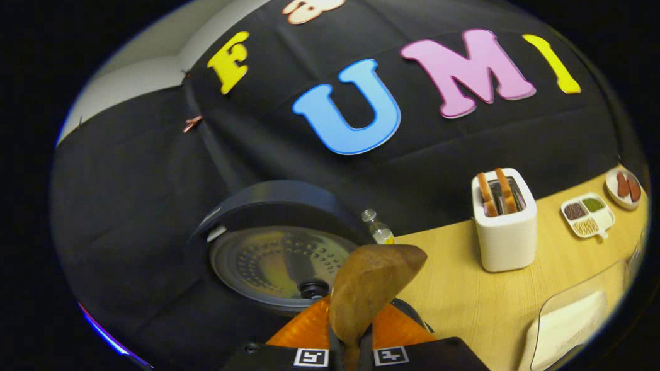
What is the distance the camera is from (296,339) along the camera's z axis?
0.220 ft

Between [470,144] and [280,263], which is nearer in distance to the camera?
[280,263]

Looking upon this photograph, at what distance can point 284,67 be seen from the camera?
23.50 inches

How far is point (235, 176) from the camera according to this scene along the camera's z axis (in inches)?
30.99

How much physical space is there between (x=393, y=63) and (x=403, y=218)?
58.1 cm

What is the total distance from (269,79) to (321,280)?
0.735 meters

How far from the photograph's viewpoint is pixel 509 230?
0.773 feet

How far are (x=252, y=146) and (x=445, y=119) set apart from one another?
2.195ft

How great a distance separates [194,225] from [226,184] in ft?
1.307

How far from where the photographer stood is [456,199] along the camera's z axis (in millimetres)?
553

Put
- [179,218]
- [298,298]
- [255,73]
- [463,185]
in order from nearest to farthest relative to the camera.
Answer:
[298,298] → [463,185] → [255,73] → [179,218]

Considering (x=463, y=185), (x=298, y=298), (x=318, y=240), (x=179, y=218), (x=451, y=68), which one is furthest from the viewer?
(x=179, y=218)

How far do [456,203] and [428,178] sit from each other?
0.139 m

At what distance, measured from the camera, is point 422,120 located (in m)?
0.511

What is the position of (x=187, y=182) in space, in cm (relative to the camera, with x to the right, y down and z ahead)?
(-72.4, -3.7, 83.7)

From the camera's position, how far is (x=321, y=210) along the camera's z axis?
146mm

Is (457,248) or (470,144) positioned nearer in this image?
(457,248)

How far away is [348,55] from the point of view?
0.531 m

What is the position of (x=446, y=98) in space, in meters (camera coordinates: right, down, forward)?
(0.320, -0.293, 0.453)

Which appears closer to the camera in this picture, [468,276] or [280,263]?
[280,263]

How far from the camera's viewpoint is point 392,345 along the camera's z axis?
5.8 cm

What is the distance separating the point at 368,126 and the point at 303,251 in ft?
1.649

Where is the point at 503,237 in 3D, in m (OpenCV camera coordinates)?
(0.309, 0.097, 0.248)
